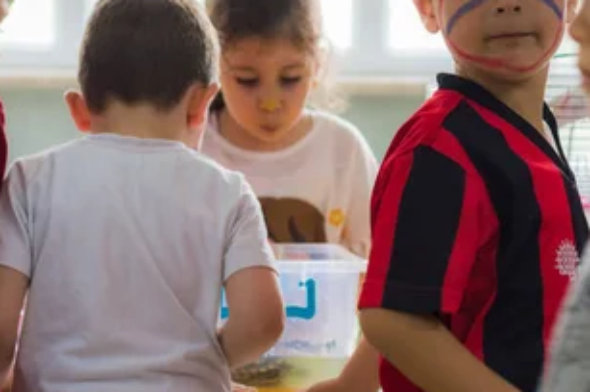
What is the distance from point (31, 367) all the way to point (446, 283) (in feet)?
1.87

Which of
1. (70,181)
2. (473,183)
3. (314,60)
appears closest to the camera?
(473,183)

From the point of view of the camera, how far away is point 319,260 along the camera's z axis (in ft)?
7.24

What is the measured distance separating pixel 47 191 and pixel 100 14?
28 cm

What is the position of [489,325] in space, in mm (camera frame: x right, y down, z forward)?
(202, 135, 1465)

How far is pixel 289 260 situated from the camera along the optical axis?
2149 mm

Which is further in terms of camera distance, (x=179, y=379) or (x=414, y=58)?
(x=414, y=58)

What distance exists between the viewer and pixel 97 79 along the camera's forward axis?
1.82 m

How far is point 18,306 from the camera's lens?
1.74 m

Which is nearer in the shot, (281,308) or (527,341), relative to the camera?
(527,341)

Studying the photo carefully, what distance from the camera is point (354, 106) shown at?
3.88 metres

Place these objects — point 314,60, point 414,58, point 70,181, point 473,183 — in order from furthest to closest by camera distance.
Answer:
point 414,58 → point 314,60 → point 70,181 → point 473,183

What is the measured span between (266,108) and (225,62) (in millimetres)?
118

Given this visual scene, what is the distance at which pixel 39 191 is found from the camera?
173 centimetres

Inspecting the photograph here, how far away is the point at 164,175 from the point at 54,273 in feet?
0.59

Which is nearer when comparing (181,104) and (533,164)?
(533,164)

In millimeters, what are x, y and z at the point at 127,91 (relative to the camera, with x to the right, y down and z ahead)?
(-215, -135, 1802)

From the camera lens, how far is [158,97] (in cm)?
180

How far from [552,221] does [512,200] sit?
0.05 metres

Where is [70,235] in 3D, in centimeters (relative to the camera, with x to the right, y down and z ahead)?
(-27, 5, 170)

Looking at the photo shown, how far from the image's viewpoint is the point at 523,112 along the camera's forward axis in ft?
5.33

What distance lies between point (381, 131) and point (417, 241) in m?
2.47

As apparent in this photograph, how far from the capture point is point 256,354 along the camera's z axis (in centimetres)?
174
